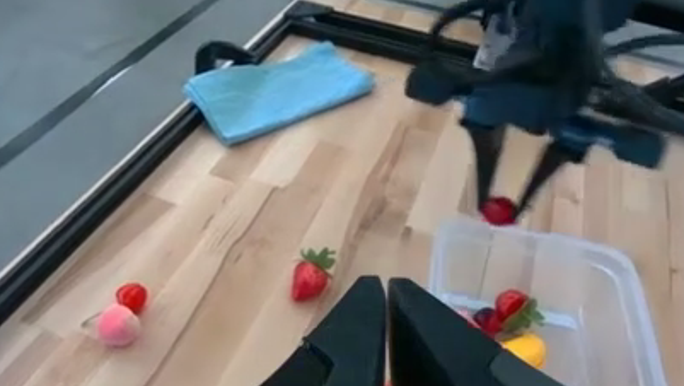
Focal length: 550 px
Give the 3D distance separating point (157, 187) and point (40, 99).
about 177.4 cm
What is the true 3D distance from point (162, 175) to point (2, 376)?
about 22.9 cm
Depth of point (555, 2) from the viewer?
about 32.2 cm
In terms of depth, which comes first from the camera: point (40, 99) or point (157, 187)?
point (157, 187)
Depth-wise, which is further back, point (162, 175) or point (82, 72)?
point (82, 72)
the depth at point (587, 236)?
about 52.6 cm
